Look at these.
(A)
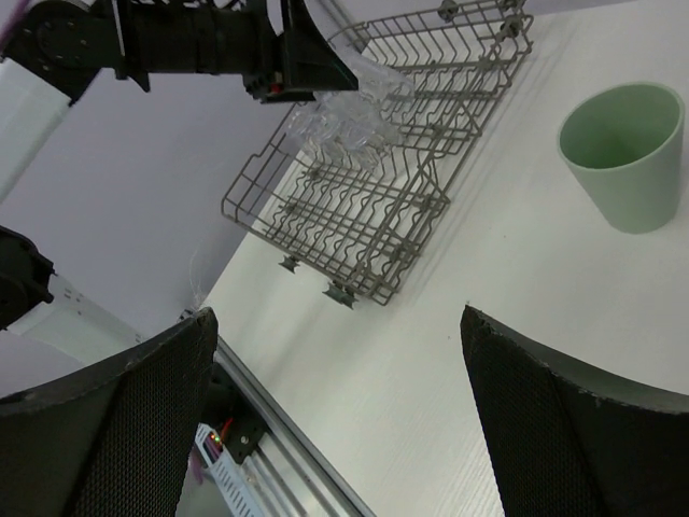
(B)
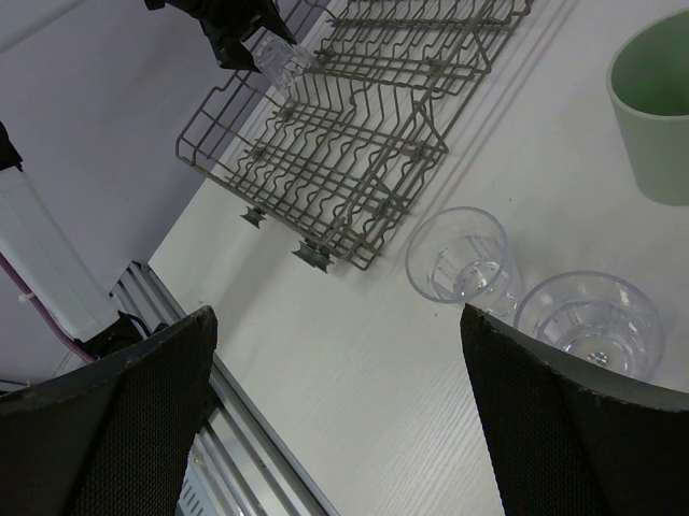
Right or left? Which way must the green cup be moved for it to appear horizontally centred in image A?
left
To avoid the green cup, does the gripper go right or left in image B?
left
